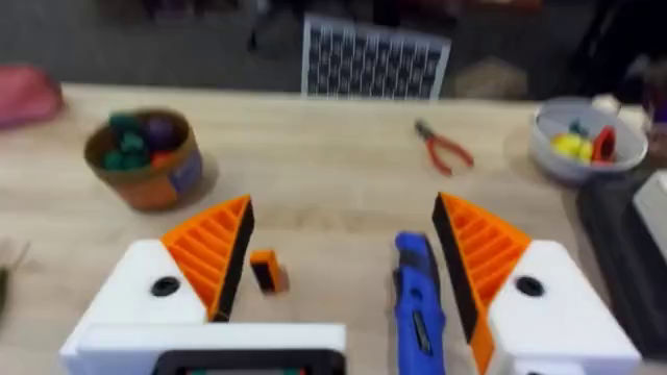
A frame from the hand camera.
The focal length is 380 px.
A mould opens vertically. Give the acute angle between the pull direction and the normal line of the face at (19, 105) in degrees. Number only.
71
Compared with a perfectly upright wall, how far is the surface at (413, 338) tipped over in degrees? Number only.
68
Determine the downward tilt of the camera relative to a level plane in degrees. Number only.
49
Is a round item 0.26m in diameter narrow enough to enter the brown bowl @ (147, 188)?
no
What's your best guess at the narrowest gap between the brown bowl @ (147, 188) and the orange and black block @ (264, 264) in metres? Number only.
0.18
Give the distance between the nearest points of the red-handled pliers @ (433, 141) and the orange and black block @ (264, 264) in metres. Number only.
0.30
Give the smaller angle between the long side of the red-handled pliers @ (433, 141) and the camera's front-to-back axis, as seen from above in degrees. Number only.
23
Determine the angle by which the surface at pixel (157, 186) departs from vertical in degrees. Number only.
7
